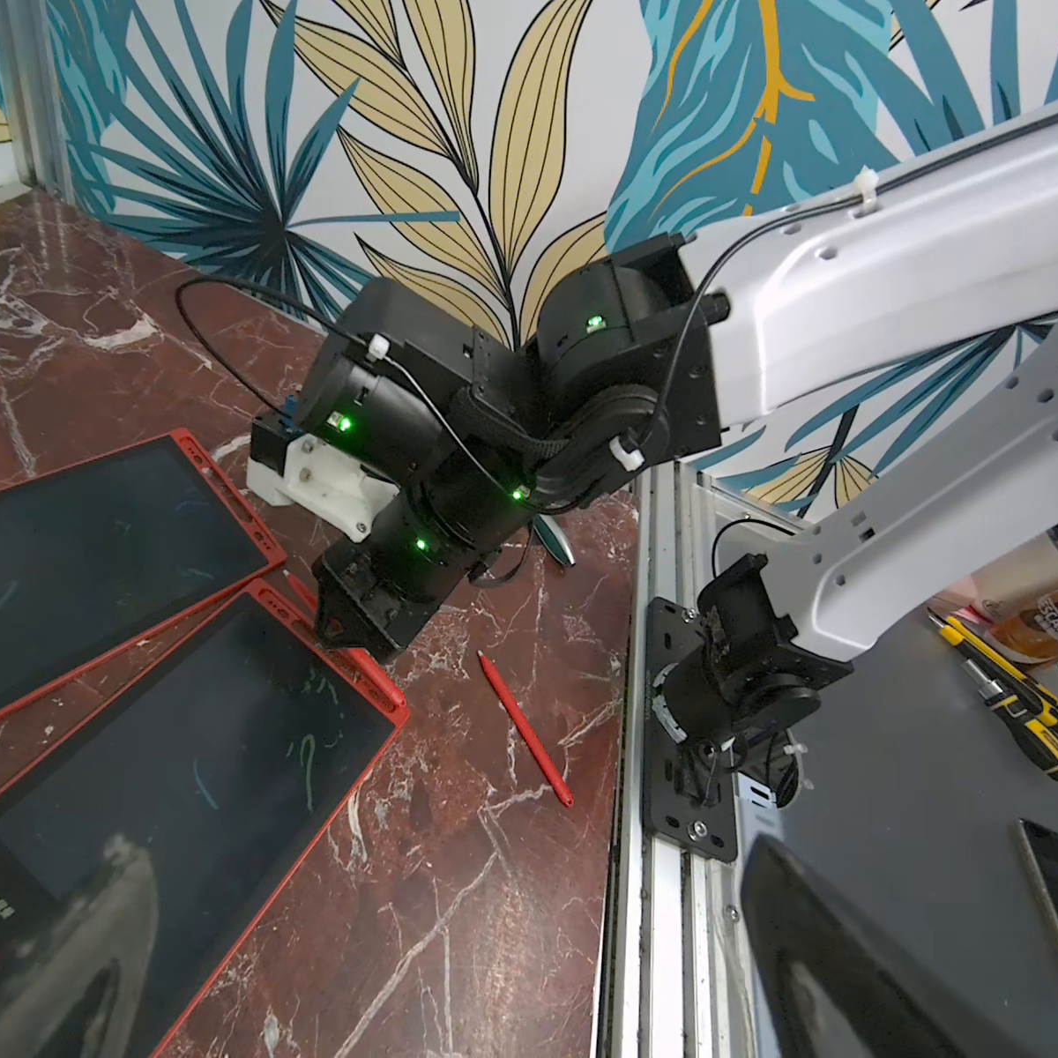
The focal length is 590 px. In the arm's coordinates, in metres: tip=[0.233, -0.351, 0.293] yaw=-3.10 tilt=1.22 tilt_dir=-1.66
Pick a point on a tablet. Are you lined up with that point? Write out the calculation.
Tablet: at (17, 585)
Going straight down, the gripper lands at: (266, 1018)
Gap right in the picture ≈ -0.192 m
Gap up in the picture ≈ 0.197 m
Picture right, in the arm's axes = (cos(yaw), sin(yaw)) = (cos(-3.10), sin(-3.10)) = (-0.999, -0.042)
Picture up, in the arm's axes = (-sin(yaw), cos(yaw)) = (0.042, -0.999)
Move = gap right × picture right + gap up × picture up = -0.192 × (-0.999, -0.042) + 0.197 × (0.042, -0.999) = (0.200, -0.189) m
New position = tip + move = (0.233, -0.351) + (0.200, -0.189) = (0.433, -0.540) m
Distance to move = √(0.200² + (-0.189)²) = 0.275 m
Lined up (within 0.02 m)? 0.275 ≥ 0.02, so no
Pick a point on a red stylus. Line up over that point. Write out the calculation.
Red stylus: at (551, 773)
Going straight down, the gripper lands at: (266, 1018)
Gap right in the picture ≈ 0.171 m
Gap up in the picture ≈ 0.130 m
Picture right, in the arm's axes = (cos(yaw), sin(yaw)) = (cos(-3.10), sin(-3.10)) = (-0.999, -0.042)
Picture up, in the arm's axes = (-sin(yaw), cos(yaw)) = (0.042, -0.999)
Move = gap right × picture right + gap up × picture up = 0.171 × (-0.999, -0.042) + 0.130 × (0.042, -0.999) = (-0.165, -0.137) m
New position = tip + move = (0.233, -0.351) + (-0.165, -0.137) = (0.068, -0.488) m
Distance to move = √((-0.165)² + (-0.137)²) = 0.214 m
Lined up to begin with (within 0.02 m)? 0.214 ≥ 0.02, so no
